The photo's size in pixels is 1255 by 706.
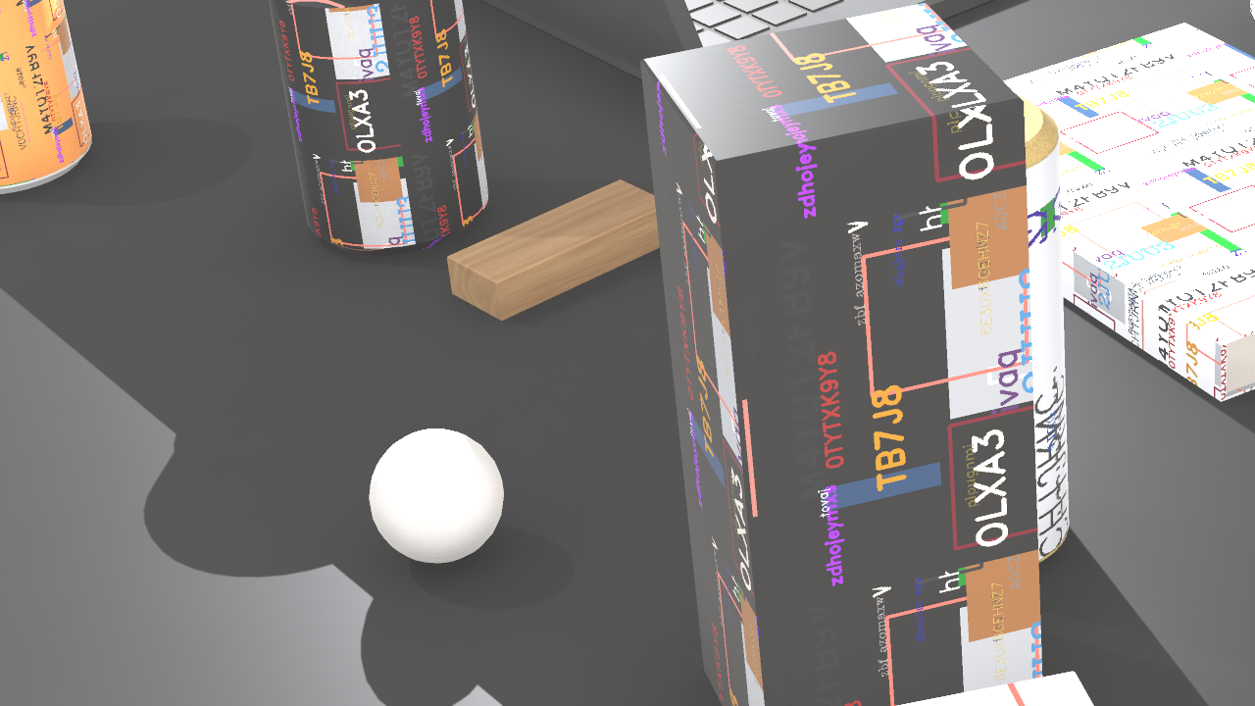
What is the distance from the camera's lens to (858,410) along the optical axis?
2.232ft

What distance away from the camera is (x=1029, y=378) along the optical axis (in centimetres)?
68.9

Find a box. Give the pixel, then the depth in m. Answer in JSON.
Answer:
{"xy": [851, 360], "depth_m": 0.673}

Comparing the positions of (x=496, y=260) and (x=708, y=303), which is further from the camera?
(x=496, y=260)

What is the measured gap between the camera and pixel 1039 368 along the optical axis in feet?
2.55

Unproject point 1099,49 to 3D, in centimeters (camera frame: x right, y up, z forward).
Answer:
(18.6, 12.0, 111.7)

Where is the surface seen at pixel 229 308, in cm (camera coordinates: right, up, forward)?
(-14.0, 1.6, 100.0)

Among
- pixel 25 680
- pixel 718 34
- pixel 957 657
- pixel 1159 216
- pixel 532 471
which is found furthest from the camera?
pixel 718 34

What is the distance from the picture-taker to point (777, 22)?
1.14 meters

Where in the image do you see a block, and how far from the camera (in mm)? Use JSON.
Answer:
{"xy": [556, 250], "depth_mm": 980}

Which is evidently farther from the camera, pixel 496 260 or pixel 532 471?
pixel 496 260

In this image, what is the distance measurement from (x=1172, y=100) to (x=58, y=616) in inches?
17.38

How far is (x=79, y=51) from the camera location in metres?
1.22

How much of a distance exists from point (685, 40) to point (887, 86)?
1.377ft

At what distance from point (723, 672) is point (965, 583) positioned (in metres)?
0.08

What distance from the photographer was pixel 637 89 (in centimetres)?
112.8

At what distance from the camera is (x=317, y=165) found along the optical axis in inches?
39.72

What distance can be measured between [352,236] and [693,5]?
21.8 cm

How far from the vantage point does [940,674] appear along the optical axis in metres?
0.72
